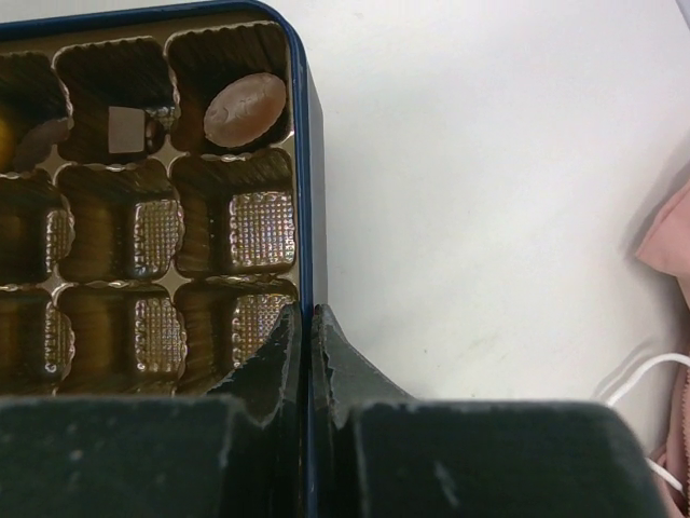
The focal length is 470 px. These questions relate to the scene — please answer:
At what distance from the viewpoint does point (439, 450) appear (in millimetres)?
33

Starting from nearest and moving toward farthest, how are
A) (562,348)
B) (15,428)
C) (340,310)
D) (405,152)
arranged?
(15,428) → (340,310) → (405,152) → (562,348)

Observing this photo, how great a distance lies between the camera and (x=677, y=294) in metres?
0.374

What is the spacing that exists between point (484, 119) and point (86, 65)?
0.824 feet

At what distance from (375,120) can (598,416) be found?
280 millimetres

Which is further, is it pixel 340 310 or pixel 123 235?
pixel 340 310

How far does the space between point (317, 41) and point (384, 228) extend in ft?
0.403

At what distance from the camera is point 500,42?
336 mm

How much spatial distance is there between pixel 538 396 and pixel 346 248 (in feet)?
0.549

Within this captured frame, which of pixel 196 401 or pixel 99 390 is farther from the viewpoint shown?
pixel 99 390

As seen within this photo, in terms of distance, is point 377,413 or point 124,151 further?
point 124,151

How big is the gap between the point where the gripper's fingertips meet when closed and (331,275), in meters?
0.128

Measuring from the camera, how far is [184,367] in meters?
0.174

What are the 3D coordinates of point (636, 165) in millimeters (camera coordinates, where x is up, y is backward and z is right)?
(72, -372, 223)

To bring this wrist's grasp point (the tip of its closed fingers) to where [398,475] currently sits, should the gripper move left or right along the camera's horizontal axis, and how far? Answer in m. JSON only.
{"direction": "right", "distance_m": 0.016}

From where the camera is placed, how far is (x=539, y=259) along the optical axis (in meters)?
0.332

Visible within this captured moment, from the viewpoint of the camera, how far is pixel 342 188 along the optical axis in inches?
11.21

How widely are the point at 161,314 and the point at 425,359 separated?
0.552ft

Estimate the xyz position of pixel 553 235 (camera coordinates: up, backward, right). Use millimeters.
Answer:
(16, -338, 146)

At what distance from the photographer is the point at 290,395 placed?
0.258ft

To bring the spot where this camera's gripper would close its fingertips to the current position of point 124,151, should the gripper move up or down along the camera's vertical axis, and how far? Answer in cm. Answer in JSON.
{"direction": "up", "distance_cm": 5.9}

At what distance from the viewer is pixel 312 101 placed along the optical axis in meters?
0.162

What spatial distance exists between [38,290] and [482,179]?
26.7cm

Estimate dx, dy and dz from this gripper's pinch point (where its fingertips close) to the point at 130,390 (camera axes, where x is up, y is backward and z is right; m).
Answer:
(-0.038, -0.040, -0.078)

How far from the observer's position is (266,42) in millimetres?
162

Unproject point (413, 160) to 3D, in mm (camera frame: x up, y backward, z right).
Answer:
(64, -304, 44)

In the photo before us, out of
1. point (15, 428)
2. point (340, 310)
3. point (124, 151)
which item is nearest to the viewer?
point (15, 428)
